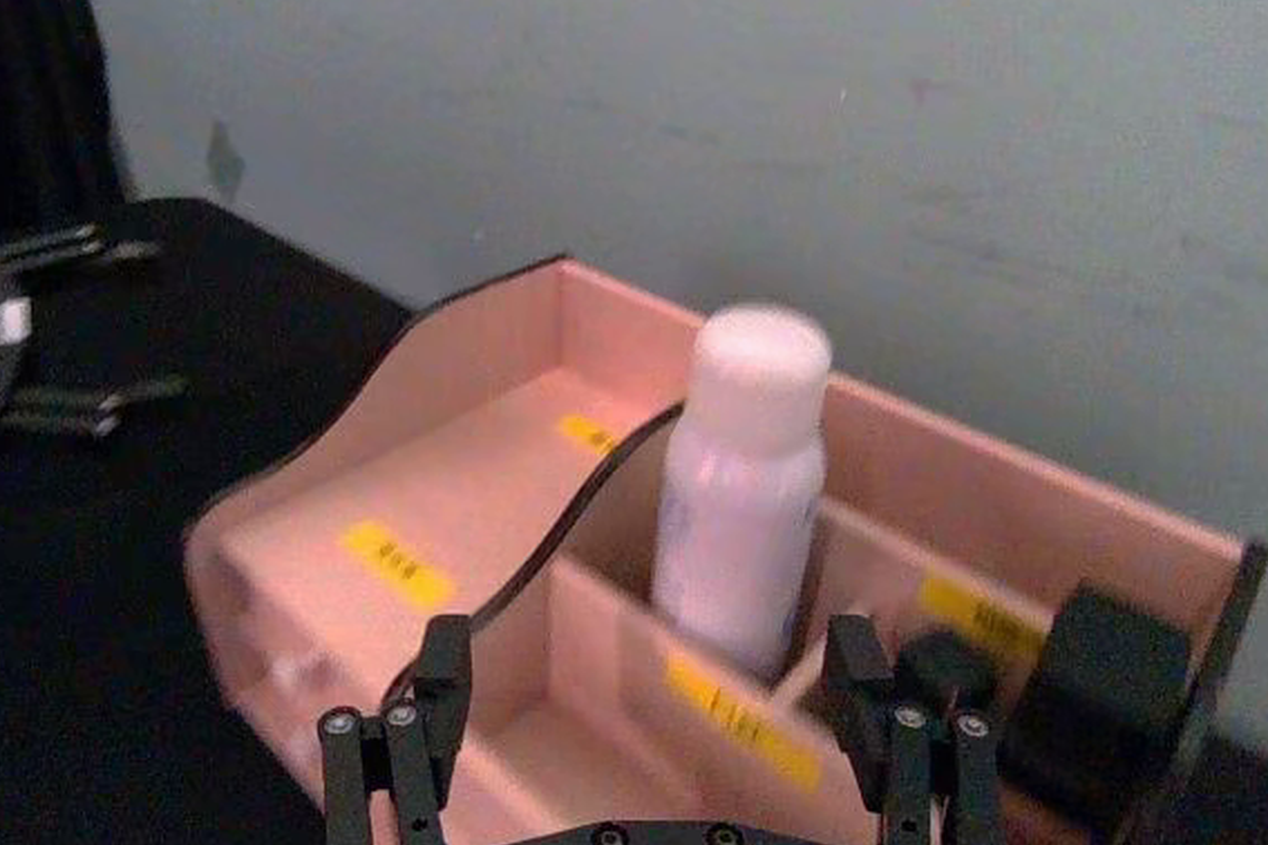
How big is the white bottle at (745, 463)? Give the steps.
Physical span: about 9.9 cm
Edges: (707, 643), (779, 307)
Span in the image = sqrt((779 - 707)^2 + (643 - 307)^2) = 344 px
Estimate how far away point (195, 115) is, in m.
0.78
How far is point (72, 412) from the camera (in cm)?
31.7
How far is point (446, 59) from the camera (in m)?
0.53
